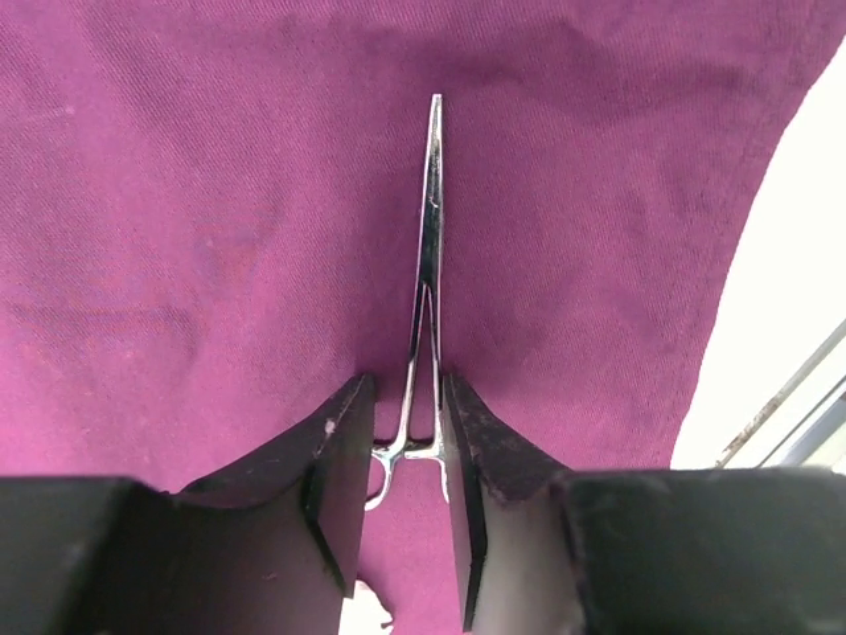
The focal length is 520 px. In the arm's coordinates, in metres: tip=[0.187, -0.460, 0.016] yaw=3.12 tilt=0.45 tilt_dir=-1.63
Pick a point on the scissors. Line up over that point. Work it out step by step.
Scissors: pixel (403, 446)
Where the gripper would land: (406, 381)
Gap right in the image: about -0.001 m
Gap up in the image: about -0.020 m
Image right, in the arm's axes = (cos(yaw), sin(yaw)) = (cos(3.12), sin(3.12)) = (-1.000, 0.022)
Image up, in the arm's axes = (-sin(yaw), cos(yaw)) = (-0.022, -1.000)
Move = gap right * image right + gap up * image up = -0.001 * (-1.000, 0.022) + (-0.020) * (-0.022, -1.000) = (0.001, 0.020) m
New position = tip + move = (0.187, -0.460) + (0.001, 0.020) = (0.188, -0.440) m
Length of the move = sqrt(0.001^2 + 0.020^2) = 0.02002 m
Lined up before moving (within 0.02 m)? 0.02002 >= 0.02, so no
